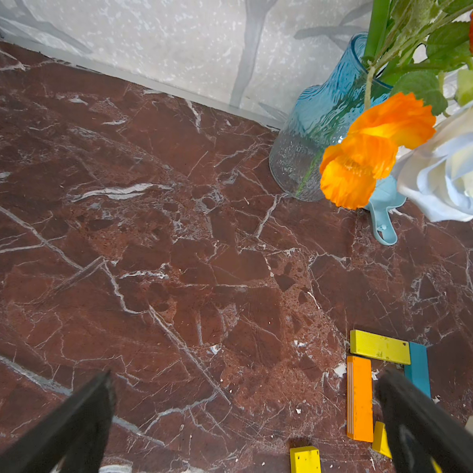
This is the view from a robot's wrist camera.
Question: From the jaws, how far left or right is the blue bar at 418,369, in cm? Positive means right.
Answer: 24

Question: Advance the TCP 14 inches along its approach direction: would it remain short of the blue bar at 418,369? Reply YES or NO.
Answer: NO

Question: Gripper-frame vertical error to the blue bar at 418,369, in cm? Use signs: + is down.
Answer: 24

